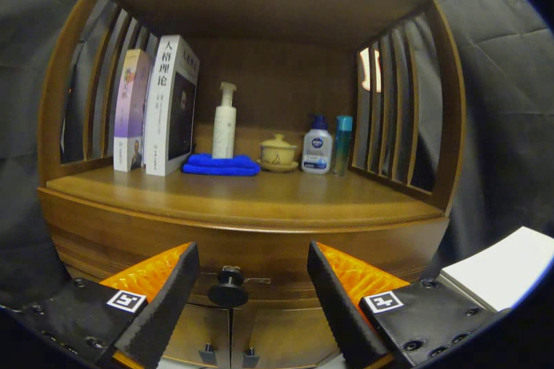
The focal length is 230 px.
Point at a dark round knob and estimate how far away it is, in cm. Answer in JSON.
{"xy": [227, 288], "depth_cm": 15.2}
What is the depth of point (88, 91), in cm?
27.4
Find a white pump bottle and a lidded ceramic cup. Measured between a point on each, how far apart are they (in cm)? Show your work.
White pump bottle: at (224, 124), depth ≈ 43.3 cm
Lidded ceramic cup: at (279, 153), depth ≈ 43.1 cm
Difference in the image plane ≈ 12.4 cm
Depth difference = 43.3 - 43.1 = 0.2 cm
Straight-line distance = √(difference in the image plane² + depth difference²) = √(12.4² + 0.2²) = 12.4 cm
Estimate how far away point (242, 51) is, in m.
0.513
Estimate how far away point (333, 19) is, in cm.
35.9
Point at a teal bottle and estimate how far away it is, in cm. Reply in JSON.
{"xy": [342, 142], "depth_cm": 44.1}
